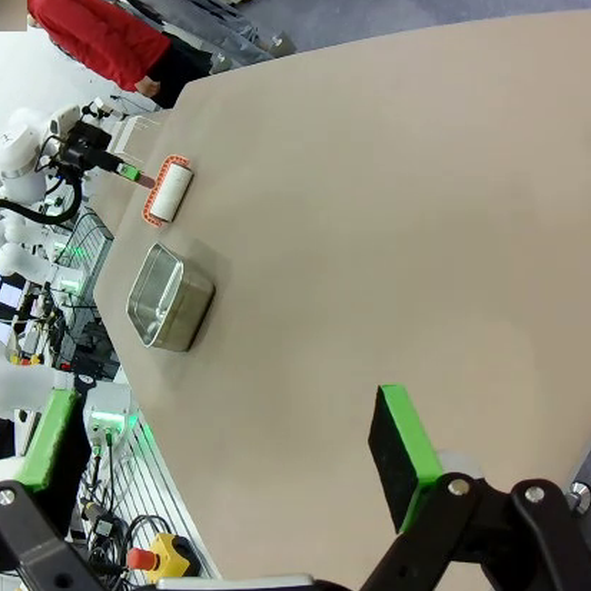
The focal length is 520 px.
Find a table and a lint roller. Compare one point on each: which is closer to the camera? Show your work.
Table: at (421, 198), depth ≈ 42.6 cm
Lint roller: at (166, 189), depth ≈ 92.5 cm
Depths: 42.6 < 92.5
Closer to the camera: table
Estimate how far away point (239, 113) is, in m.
0.865
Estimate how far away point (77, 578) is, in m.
0.072
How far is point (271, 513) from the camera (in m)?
0.440
